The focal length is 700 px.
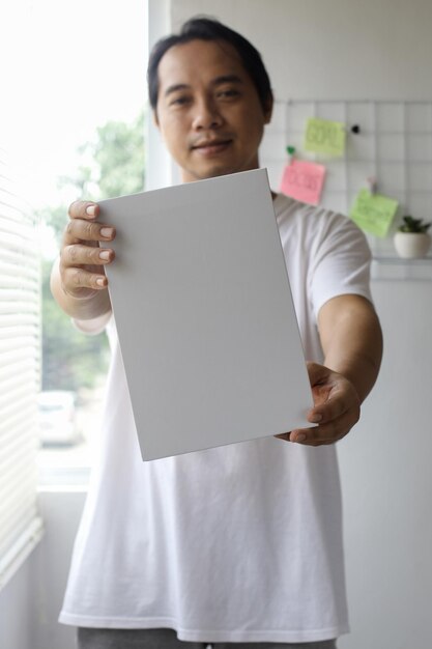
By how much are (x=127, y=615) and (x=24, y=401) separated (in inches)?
23.0

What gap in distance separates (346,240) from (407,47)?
79cm

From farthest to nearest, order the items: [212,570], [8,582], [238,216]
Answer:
[8,582]
[212,570]
[238,216]

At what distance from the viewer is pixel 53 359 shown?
79.1 inches

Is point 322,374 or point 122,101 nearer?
point 322,374

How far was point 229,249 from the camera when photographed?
0.83 meters

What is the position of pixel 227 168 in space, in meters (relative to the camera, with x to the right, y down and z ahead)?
(0.02, -0.27, 1.22)

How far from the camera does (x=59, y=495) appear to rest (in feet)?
5.62

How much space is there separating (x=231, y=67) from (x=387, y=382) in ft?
2.91

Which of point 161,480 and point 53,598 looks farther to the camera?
point 53,598

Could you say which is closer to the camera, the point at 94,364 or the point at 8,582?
the point at 8,582

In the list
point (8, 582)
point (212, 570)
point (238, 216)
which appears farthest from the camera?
point (8, 582)

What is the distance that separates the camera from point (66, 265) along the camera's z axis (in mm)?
939

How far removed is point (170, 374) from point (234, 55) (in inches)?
26.7

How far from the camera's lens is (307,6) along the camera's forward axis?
1.73 m

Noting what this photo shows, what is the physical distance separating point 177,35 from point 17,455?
0.91 m

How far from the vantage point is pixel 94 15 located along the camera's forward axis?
1886mm

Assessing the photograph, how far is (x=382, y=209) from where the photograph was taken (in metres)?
1.73

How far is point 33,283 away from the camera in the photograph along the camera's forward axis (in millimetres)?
1660

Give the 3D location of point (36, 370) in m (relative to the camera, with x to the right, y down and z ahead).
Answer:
(-0.44, 0.11, 1.71)

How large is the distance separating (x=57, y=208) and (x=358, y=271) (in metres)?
1.07

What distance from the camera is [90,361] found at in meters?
2.02

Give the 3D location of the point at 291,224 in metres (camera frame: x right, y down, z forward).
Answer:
(0.13, -0.18, 1.24)
